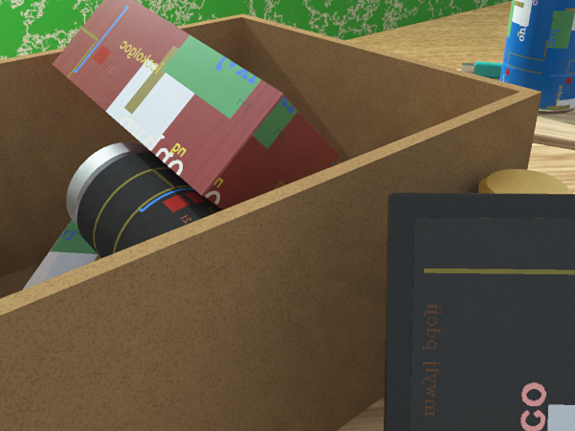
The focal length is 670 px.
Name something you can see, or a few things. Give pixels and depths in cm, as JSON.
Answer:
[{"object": "box", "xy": [191, 104], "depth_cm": 37.0}]

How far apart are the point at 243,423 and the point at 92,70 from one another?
0.793ft

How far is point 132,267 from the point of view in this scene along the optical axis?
249 millimetres

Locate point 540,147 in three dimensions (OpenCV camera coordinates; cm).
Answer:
(29.1, -7.8, 76.7)

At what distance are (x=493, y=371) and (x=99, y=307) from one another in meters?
0.15

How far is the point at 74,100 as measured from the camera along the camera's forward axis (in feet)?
1.72

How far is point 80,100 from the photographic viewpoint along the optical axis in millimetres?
527

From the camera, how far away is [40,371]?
239 millimetres

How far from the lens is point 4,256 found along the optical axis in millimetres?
531

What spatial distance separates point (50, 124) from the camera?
51.7cm

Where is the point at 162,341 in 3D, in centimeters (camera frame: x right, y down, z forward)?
(-5.1, 5.2, 27.4)

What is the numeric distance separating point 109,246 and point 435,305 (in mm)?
193

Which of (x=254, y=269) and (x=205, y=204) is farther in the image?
(x=205, y=204)

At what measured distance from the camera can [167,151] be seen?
365 mm

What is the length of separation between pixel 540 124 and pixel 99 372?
0.39 metres

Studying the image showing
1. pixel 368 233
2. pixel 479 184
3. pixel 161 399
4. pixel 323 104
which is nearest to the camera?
pixel 161 399

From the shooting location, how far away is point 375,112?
515 millimetres
